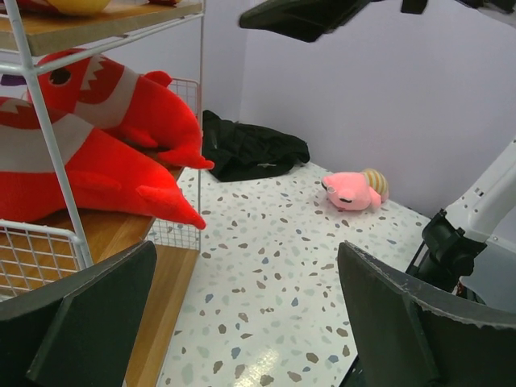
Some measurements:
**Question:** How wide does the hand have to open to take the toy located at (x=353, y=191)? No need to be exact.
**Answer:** 0.09 m

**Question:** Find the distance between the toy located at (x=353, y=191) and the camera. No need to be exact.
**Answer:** 0.73 m

